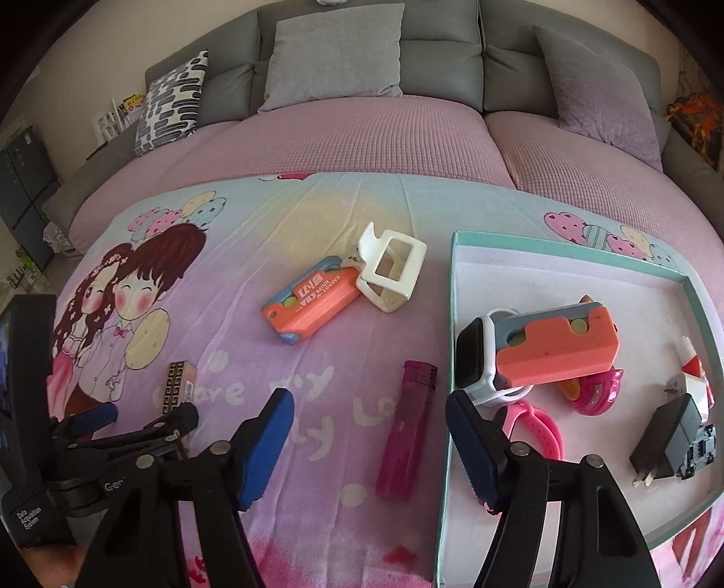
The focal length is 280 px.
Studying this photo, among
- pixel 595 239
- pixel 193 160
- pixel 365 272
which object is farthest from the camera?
pixel 193 160

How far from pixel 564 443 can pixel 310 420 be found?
15.8 centimetres

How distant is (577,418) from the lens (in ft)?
0.431

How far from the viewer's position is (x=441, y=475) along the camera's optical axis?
13.3 cm

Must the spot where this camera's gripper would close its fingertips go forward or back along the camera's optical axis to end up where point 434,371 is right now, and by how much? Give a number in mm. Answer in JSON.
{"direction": "forward", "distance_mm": 32}

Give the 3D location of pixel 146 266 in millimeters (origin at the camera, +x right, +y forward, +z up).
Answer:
(-265, 253, 64)

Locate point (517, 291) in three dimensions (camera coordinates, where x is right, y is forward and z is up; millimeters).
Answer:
(114, 189, 21)

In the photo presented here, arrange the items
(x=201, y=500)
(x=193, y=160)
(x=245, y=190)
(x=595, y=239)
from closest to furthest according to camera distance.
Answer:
1. (x=201, y=500)
2. (x=595, y=239)
3. (x=245, y=190)
4. (x=193, y=160)

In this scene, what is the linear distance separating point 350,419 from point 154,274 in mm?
268

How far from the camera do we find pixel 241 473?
6.4cm

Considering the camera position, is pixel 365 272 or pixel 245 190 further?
pixel 245 190

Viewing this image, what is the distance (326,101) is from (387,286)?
65.8cm

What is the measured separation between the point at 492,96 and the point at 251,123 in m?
0.690

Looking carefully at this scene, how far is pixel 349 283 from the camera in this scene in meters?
0.190

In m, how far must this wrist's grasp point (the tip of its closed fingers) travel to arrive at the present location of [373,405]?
0.036

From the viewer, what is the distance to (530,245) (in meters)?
0.184

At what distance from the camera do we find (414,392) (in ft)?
0.508

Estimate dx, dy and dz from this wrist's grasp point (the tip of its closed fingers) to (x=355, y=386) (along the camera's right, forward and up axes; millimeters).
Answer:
(-8, 40, -5)

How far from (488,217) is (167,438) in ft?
0.991

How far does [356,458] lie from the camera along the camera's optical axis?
5.70 inches

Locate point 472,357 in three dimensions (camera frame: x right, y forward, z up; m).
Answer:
(0.055, 0.139, -0.020)

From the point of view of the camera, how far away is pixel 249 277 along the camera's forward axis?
0.225m

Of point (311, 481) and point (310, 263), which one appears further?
point (310, 263)

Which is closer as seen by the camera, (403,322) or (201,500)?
(201,500)

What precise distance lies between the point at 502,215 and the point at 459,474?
234 mm

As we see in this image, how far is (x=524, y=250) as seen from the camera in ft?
0.619

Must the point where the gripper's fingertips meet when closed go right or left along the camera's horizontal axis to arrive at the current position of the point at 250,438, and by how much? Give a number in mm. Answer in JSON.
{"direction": "left", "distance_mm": 39}
